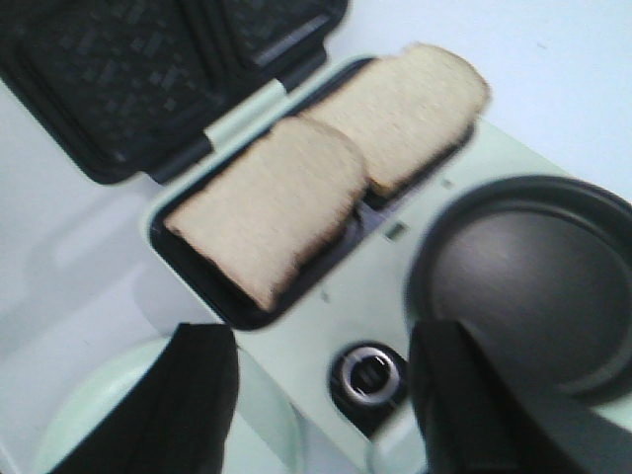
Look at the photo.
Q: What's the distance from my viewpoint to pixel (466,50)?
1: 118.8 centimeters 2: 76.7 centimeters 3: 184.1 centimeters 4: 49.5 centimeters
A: 4
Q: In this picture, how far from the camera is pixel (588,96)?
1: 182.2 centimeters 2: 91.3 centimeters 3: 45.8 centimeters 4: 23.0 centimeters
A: 3
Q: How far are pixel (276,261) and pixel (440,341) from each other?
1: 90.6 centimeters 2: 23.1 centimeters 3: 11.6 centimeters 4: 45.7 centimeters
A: 2
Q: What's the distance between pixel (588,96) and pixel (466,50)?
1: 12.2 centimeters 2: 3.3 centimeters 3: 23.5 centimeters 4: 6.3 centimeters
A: 1
